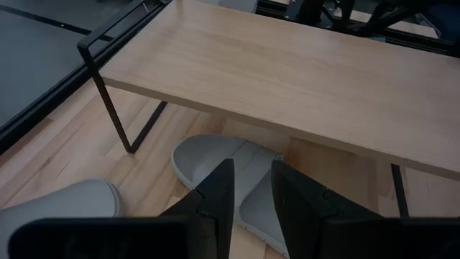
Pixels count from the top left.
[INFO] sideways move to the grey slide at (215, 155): 3 cm left.
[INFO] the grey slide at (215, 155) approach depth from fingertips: 18 cm.
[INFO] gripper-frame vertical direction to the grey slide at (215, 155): Down.
